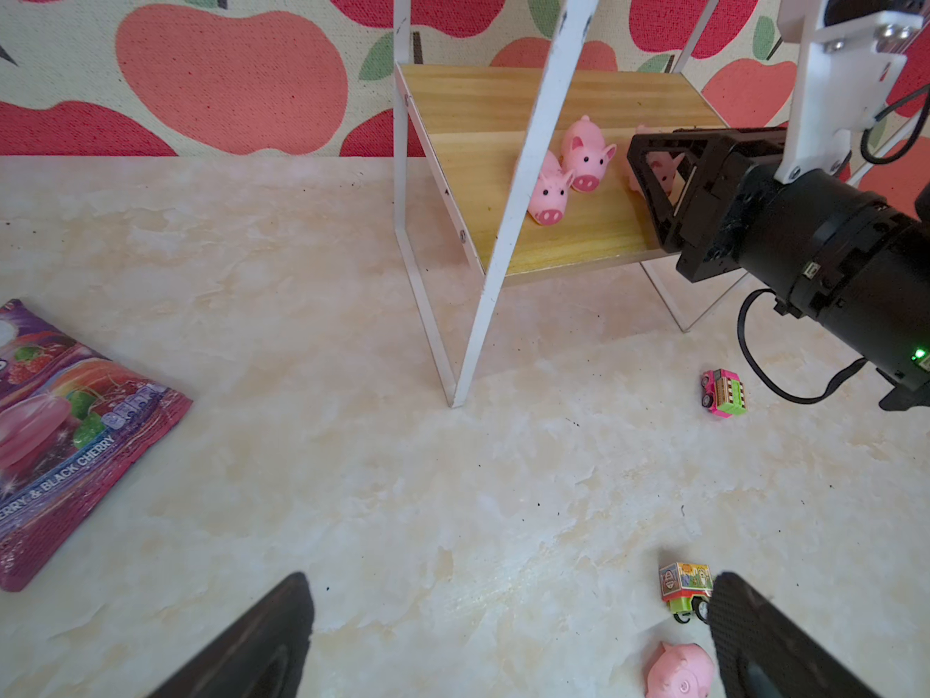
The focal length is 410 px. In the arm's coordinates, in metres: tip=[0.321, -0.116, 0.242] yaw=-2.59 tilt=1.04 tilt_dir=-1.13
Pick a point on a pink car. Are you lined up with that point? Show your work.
Pink car: at (723, 393)
Where the gripper would land if it went straight down: (443, 620)
Gap right in the picture ≈ 0.258 m
Gap up in the picture ≈ 0.178 m
Picture right, in the arm's axes = (cos(yaw), sin(yaw)) = (cos(-2.59), sin(-2.59)) = (-0.852, -0.524)
Picture up, in the arm's axes = (-sin(yaw), cos(yaw)) = (0.524, -0.852)
Move = gap right · picture right + gap up · picture up = 0.258 · (-0.852, -0.524) + 0.178 · (0.524, -0.852) = (-0.127, -0.287) m
Target = tip + move = (0.321, -0.116) + (-0.127, -0.287) = (0.194, -0.403) m
Length of the move = √((-0.127)² + (-0.287)²) = 0.314 m
Lined up (within 0.02 m)? 0.314 ≥ 0.02, so no
